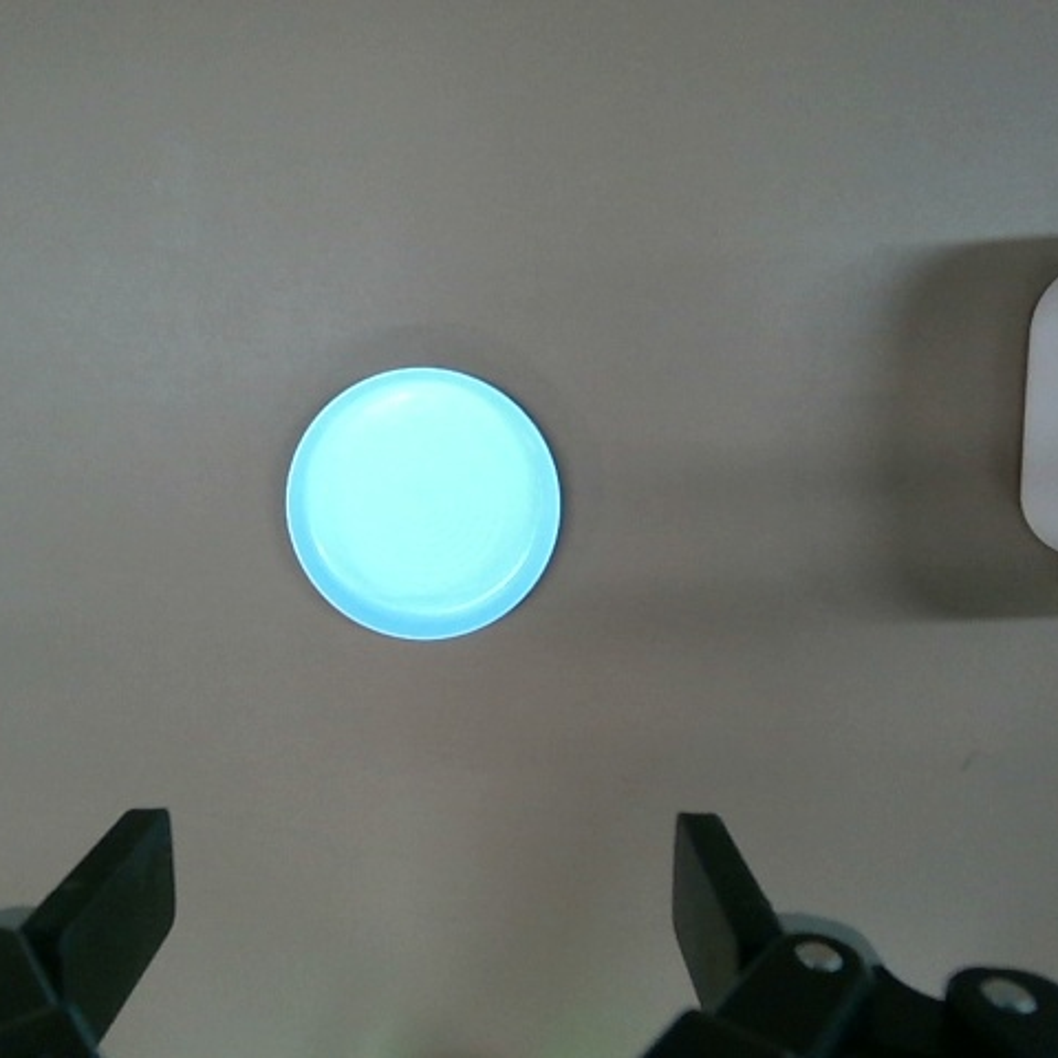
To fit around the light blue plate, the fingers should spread 184 mm.
